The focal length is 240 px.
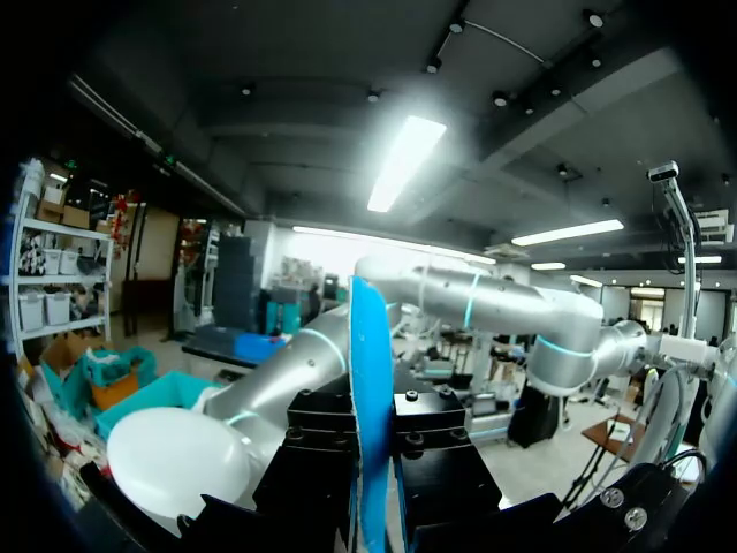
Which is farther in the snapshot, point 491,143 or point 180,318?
point 180,318

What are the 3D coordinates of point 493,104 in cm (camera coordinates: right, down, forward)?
(109.0, -165.0, 160.0)

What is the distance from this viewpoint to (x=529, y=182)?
94.16 inches

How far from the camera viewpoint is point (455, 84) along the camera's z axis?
1.51 meters

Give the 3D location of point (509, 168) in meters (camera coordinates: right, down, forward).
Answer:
(1.602, -1.363, 2.359)

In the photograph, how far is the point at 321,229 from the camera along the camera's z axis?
16.121 ft

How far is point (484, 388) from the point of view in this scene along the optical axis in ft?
6.94

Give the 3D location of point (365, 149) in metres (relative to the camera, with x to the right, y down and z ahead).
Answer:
(-0.122, -1.685, 2.743)

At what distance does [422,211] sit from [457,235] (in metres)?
1.37

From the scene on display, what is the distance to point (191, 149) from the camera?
2.06 m

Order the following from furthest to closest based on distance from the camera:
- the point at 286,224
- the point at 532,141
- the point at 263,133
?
1. the point at 286,224
2. the point at 263,133
3. the point at 532,141

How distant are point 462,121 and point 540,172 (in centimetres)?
137.7

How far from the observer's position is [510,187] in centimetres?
287.6

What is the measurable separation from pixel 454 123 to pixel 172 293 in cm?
517.7

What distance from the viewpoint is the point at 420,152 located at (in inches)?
68.05

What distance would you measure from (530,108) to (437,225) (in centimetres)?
368.7

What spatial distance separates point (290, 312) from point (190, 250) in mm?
3235

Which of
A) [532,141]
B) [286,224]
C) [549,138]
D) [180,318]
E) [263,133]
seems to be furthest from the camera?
[286,224]

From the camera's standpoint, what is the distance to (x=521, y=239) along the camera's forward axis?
3.62 metres

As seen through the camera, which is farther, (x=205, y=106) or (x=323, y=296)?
(x=323, y=296)

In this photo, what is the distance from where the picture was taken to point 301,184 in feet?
13.38

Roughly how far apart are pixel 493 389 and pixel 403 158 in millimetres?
2376

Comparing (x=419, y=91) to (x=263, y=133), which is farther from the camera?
(x=263, y=133)
